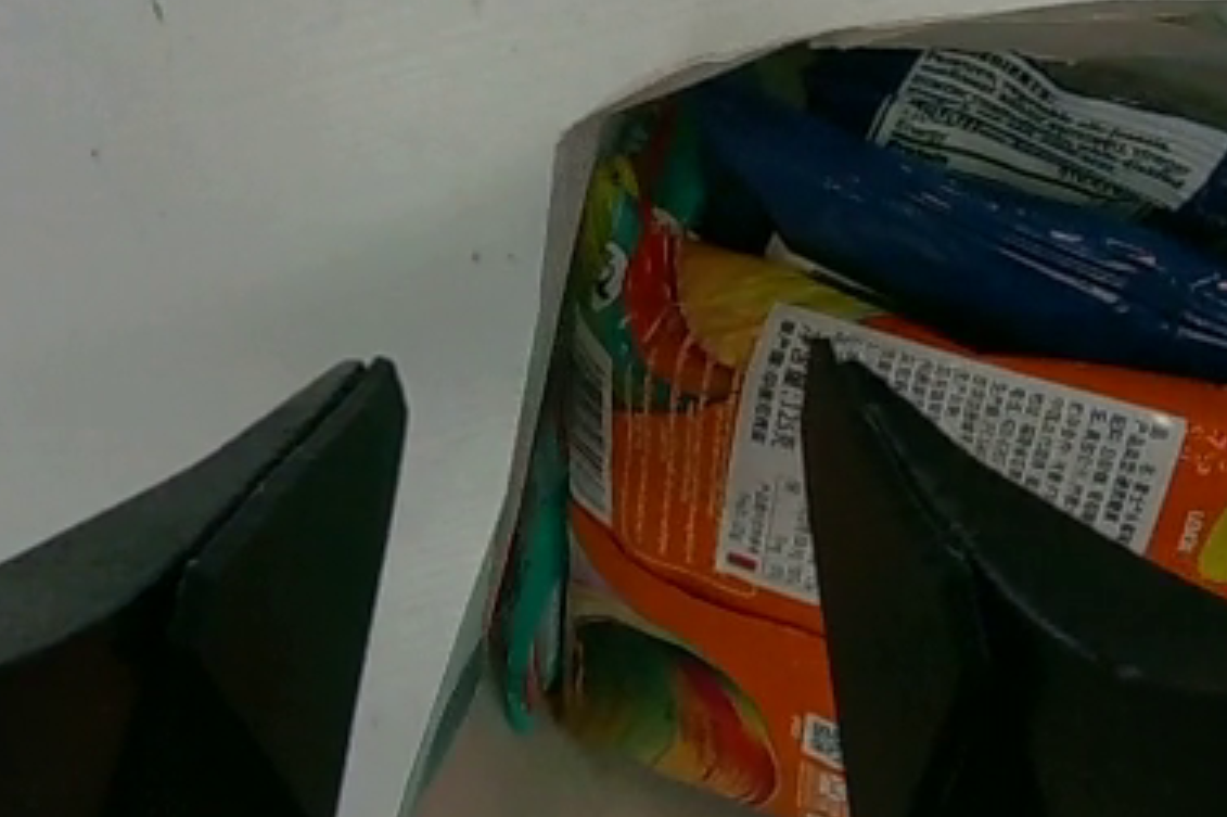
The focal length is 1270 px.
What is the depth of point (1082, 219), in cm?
18.4
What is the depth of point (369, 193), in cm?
39.8
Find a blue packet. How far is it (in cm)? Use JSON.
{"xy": [1010, 271], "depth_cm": 18.2}
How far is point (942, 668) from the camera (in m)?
0.085
